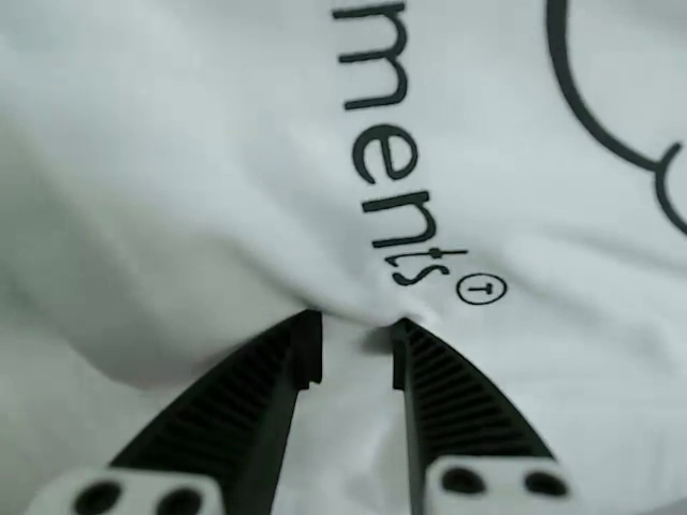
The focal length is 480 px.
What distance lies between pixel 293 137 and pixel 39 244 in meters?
0.06

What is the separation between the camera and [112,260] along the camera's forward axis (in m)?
0.11

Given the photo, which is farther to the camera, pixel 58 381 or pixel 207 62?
pixel 58 381

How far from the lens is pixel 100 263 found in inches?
4.41

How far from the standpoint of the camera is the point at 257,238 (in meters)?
0.11

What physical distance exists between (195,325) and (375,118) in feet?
0.22

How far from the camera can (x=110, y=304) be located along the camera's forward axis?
0.12 metres

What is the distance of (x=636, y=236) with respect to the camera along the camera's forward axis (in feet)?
0.40

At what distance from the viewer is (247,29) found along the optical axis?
9.5 centimetres

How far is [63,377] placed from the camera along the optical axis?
0.440 feet

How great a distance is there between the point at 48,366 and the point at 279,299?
2.52 inches

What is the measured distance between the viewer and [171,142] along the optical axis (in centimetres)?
10.4

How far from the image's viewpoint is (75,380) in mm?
136

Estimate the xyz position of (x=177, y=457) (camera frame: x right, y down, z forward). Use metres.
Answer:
(-0.027, 0.033, 0.081)

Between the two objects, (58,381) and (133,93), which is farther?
(58,381)

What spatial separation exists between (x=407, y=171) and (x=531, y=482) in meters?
0.07

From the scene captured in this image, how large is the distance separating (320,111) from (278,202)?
23 millimetres

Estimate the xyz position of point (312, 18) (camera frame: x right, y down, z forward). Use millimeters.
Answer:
(-6, -46, 94)

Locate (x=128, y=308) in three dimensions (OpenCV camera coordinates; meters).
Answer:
(-0.053, 0.012, 0.119)

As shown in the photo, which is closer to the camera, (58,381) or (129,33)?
(129,33)

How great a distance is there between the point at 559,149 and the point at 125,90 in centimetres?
9.3
